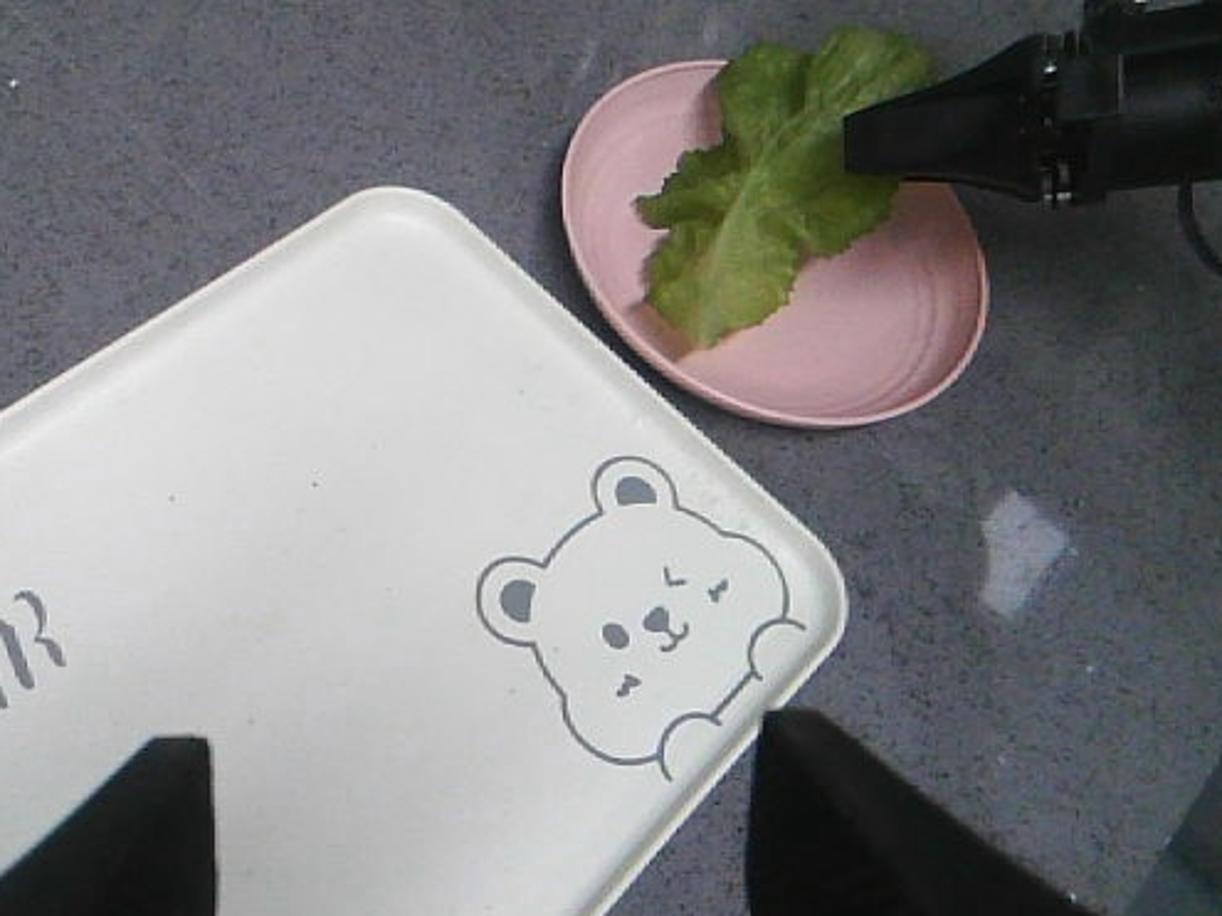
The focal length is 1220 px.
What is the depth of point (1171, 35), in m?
0.432
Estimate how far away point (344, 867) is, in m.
0.397
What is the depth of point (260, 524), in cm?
44.7
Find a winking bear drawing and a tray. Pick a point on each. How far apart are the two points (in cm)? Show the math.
Winking bear drawing: pixel (648, 611), depth ≈ 46.4 cm
Tray: pixel (359, 524), depth ≈ 45.5 cm
Difference across the image ≈ 11.4 cm
Depth difference = 46.4 - 45.5 = 0.9 cm
Total distance = √(difference across the image² + depth difference²) = √(11.4² + 0.9²) = 11.4 cm
